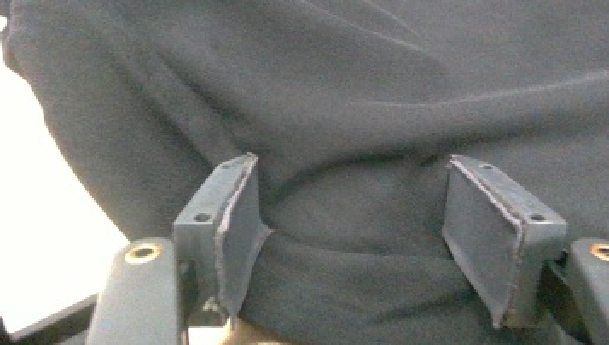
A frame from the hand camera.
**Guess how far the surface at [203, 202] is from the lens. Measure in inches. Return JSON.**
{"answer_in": 3}

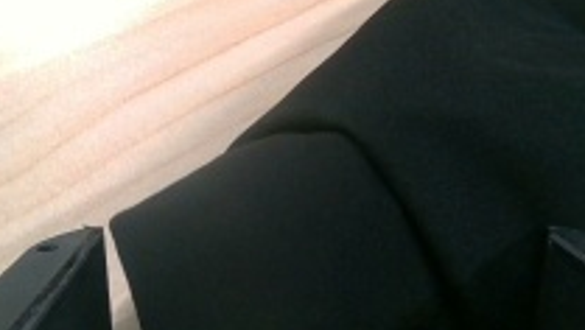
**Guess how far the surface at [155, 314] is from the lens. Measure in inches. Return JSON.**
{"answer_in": 4}

